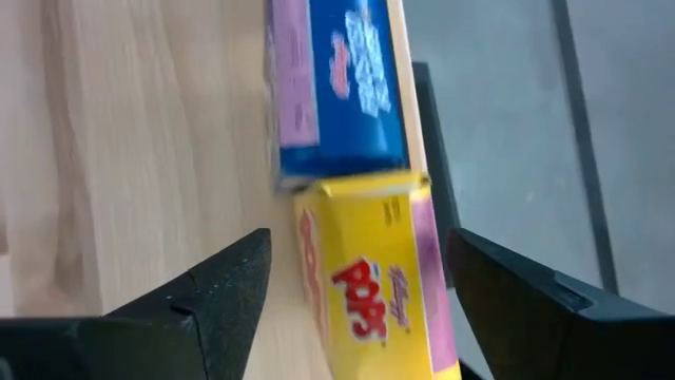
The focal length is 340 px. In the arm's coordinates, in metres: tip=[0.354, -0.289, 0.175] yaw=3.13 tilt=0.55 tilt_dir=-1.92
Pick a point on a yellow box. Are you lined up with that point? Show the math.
Yellow box: pixel (364, 214)
Going straight down, the gripper lands at: (369, 246)
Offset right in the picture ≈ -0.004 m
Offset up in the picture ≈ 0.009 m
Picture right, in the arm's axes = (cos(yaw), sin(yaw)) = (cos(3.13), sin(3.13)) = (-1.000, 0.012)
Picture up, in the arm's axes = (-sin(yaw), cos(yaw)) = (-0.012, -1.000)
Move = offset right · picture right + offset up · picture up = -0.004 · (-1.000, 0.012) + 0.009 · (-0.012, -1.000) = (0.004, -0.009) m
Goal = tip + move = (0.354, -0.289) + (0.004, -0.009) = (0.358, -0.298) m
Length of the move = √(0.004² + (-0.009)²) = 0.010 m
Lined up (within 0.02 m)? 0.010 < 0.02, so yes
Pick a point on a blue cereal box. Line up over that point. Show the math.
Blue cereal box: pixel (331, 67)
Going straight down, the gripper lands at: (369, 246)
Offset right in the picture ≈ -0.015 m
Offset up in the picture ≈ 0.056 m
Picture right, in the arm's axes = (cos(yaw), sin(yaw)) = (cos(3.13), sin(3.13)) = (-1.000, 0.012)
Picture up, in the arm's axes = (-sin(yaw), cos(yaw)) = (-0.012, -1.000)
Move = offset right · picture right + offset up · picture up = -0.015 · (-1.000, 0.012) + 0.056 · (-0.012, -1.000) = (0.014, -0.056) m
Goal = tip + move = (0.354, -0.289) + (0.014, -0.056) = (0.368, -0.345) m
Length of the move = √(0.014² + (-0.056)²) = 0.058 m
Lined up already (within 0.02 m)? 0.058 ≥ 0.02, so no
